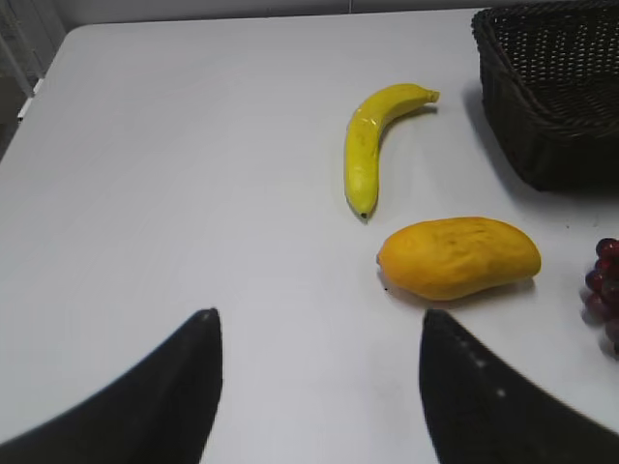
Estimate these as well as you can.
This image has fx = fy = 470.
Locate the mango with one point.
(459,257)
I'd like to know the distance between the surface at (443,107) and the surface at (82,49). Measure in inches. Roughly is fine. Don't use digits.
seventeen inches
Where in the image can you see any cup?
not found
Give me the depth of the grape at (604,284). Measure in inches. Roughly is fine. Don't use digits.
twelve inches
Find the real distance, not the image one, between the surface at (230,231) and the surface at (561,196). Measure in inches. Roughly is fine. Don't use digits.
eleven inches
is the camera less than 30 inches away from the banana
yep
